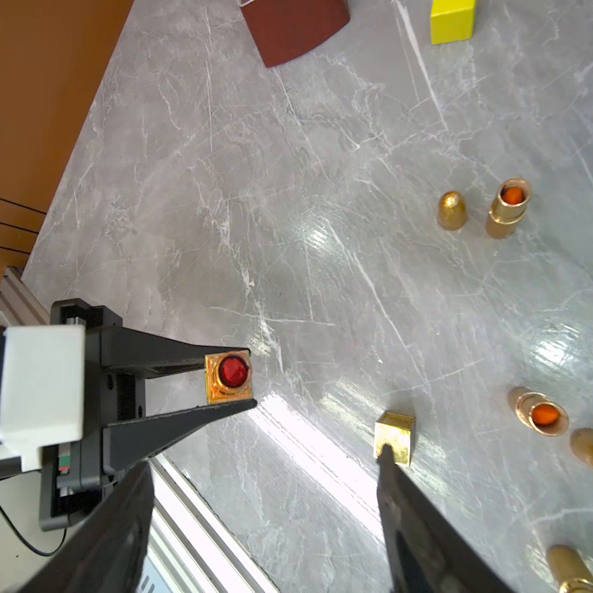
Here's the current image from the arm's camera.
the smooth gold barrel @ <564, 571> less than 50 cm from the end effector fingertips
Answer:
yes
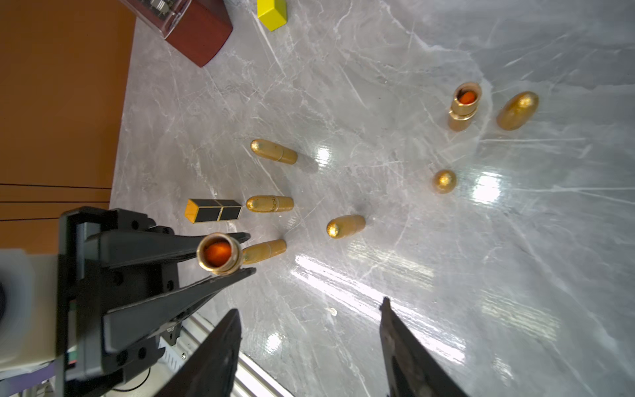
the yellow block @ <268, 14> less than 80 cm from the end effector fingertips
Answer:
yes
